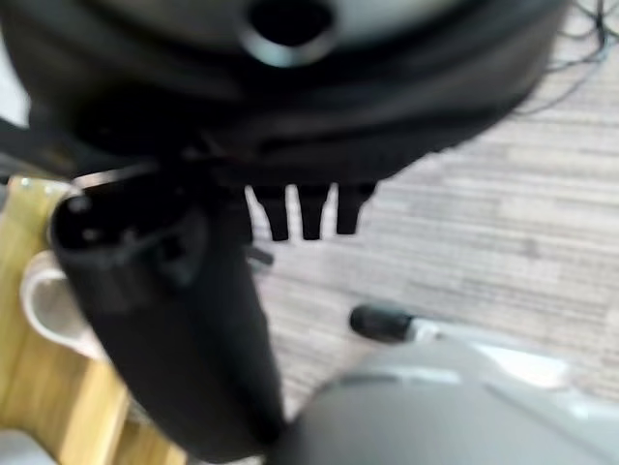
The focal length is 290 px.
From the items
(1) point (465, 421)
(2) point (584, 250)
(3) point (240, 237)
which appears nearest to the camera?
(3) point (240, 237)

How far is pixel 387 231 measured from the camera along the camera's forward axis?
0.584m

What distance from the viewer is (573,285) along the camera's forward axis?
0.474 m

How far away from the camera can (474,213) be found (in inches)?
21.19

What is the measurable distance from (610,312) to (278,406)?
60.4 centimetres

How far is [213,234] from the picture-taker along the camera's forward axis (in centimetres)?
6.8

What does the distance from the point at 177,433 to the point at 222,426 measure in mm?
14

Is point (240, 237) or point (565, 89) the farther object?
point (565, 89)

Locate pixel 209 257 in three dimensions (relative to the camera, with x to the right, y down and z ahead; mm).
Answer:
(-23, 3, 67)

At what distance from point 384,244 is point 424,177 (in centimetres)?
15.4

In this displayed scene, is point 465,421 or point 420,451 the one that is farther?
point 465,421

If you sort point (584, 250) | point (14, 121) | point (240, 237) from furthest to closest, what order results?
point (584, 250), point (240, 237), point (14, 121)

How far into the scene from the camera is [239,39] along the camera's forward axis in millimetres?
41

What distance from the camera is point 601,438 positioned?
17.0 cm

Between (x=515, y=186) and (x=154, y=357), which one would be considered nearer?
(x=154, y=357)

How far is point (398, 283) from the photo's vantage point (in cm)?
55.8

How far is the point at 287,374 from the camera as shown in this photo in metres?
0.598

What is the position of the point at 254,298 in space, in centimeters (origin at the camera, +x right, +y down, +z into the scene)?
(-1.5, 1.6, 8.3)

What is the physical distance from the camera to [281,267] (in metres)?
0.647

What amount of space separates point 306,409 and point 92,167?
0.096 metres

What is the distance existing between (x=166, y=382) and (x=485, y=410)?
4.88 inches

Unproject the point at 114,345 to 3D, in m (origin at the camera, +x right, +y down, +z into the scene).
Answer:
(-0.046, 0.024, 0.069)

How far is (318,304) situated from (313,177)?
0.553 metres
